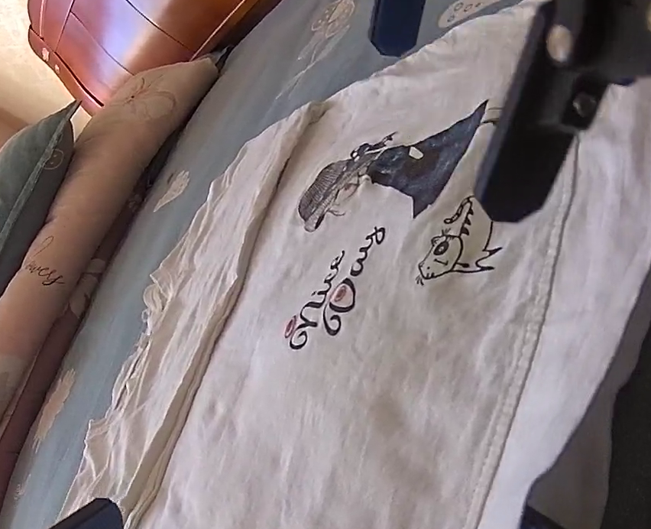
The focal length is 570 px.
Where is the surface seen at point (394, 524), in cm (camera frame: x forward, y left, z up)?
(18.7, -2.5, -9.2)

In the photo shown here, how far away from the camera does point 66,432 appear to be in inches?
25.57

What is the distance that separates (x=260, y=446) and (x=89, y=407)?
0.427m

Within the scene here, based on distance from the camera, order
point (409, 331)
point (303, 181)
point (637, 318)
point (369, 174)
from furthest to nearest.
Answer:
point (303, 181) > point (369, 174) > point (409, 331) > point (637, 318)

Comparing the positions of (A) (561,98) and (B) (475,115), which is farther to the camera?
(B) (475,115)

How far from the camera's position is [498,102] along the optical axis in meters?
0.276

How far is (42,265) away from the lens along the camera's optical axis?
3.191 feet

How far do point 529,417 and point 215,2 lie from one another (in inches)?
48.89

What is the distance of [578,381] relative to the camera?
6.41 inches

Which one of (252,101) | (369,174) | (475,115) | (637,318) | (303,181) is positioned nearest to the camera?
(637,318)

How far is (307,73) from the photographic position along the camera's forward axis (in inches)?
24.34

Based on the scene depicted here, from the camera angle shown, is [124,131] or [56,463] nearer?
[56,463]

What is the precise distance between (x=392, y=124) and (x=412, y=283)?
0.147 m

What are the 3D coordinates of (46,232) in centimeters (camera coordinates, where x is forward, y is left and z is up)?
(102.0, 54.0, 7.9)

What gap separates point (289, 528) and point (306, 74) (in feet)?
1.659

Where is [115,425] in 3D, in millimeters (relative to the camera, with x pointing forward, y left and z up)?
(497, 199, -147)

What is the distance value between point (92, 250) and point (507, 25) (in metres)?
0.919

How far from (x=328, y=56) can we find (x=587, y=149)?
0.426m

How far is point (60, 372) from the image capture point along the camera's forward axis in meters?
0.917

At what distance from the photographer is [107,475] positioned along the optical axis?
0.433m

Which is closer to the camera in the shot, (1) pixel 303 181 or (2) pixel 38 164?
(1) pixel 303 181

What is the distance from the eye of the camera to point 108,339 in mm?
703

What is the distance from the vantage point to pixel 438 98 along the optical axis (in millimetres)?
337
